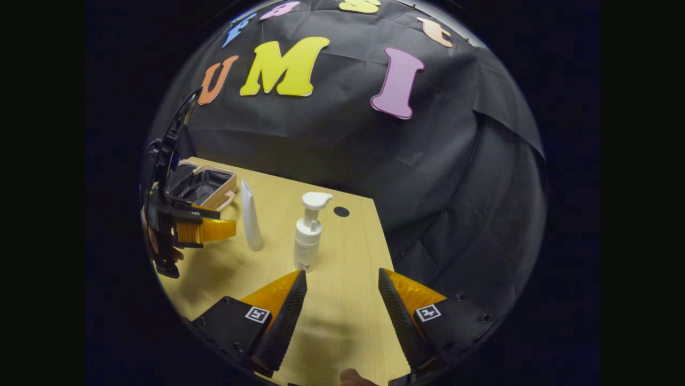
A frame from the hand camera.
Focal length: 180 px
Prompt: how far away is the suitcase located at [206, 185] from the camera in this shot
Response: 49.3 cm

Prompt: What distance is the tube located at [250, 220] from the camera at?
Response: 31.2 cm

Prompt: What's the range from the camera to the pump bottle located at [309, 233]?
Response: 28.1 cm

Prompt: Depth of the surface at [196, 185] from the viewer?
Response: 48.5 cm

